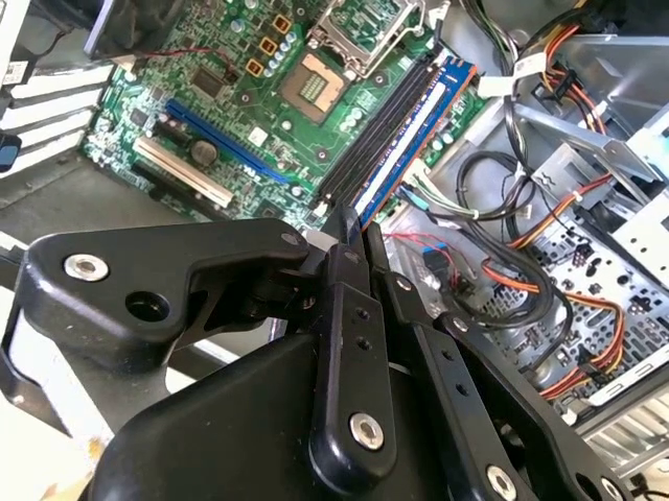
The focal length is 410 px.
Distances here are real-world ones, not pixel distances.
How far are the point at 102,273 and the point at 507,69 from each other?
322mm

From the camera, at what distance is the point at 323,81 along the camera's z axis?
32.2 cm

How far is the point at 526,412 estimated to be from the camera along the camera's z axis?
0.294 ft

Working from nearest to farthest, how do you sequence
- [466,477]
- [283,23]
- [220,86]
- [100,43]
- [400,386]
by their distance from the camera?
[466,477], [400,386], [100,43], [283,23], [220,86]

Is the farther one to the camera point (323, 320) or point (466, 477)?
point (323, 320)

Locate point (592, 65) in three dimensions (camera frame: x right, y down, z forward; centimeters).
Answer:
(17.9, -12.8, 28.3)

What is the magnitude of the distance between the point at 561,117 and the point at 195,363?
339 mm

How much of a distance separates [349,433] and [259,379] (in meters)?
0.018

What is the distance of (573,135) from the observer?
0.795 ft

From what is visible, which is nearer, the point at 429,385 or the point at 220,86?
the point at 429,385

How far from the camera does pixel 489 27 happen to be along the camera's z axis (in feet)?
1.003

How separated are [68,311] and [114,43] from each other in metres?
0.185

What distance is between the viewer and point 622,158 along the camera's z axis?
0.743ft

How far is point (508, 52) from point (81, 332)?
346 mm

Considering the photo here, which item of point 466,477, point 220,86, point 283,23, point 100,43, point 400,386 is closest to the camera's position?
point 466,477

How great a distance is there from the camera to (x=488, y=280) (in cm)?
41.3

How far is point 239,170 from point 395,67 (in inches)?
5.99

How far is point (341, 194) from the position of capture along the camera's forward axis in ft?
1.180

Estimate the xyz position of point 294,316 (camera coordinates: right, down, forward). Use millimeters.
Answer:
(-10, 18, 110)

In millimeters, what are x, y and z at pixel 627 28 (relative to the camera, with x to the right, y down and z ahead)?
(170, -128, 237)

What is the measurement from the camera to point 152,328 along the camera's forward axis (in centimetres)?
6.7

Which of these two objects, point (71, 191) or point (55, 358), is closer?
point (55, 358)

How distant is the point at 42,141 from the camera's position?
0.281m
